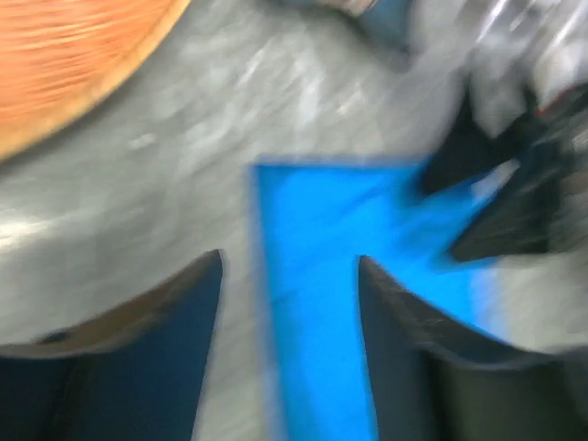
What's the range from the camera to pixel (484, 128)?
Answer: 33.6 cm
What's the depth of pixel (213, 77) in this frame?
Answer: 28.9 cm
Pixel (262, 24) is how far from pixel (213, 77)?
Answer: 6.1 cm
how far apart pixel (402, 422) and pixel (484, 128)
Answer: 30.8 cm
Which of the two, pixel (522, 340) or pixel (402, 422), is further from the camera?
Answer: pixel (522, 340)
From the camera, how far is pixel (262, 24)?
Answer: 31.1 cm
